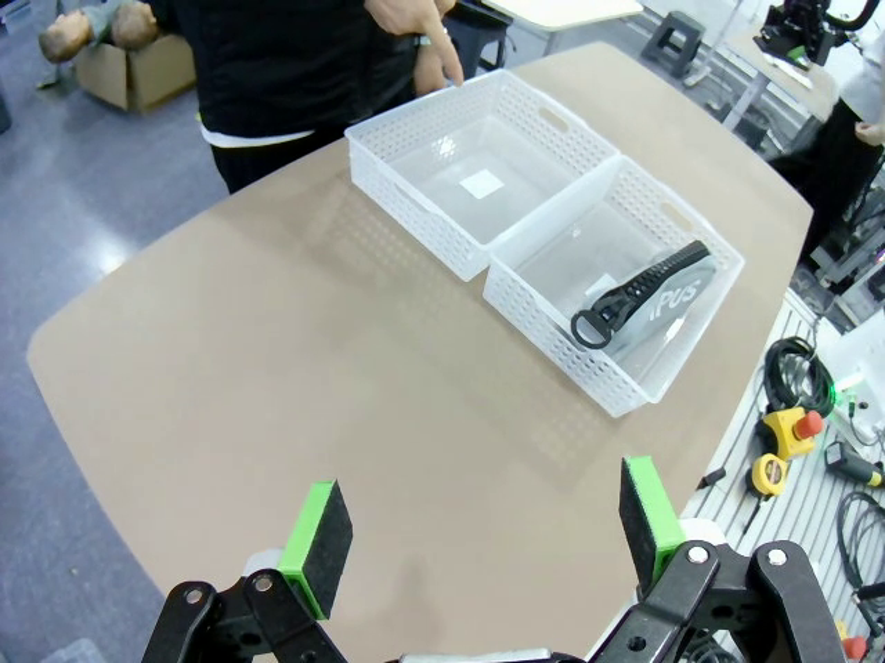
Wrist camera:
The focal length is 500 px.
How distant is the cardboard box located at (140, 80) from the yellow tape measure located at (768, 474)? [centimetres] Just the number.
243.1
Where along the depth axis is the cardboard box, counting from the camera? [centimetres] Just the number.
165.3
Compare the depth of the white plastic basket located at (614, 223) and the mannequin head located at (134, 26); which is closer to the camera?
white plastic basket
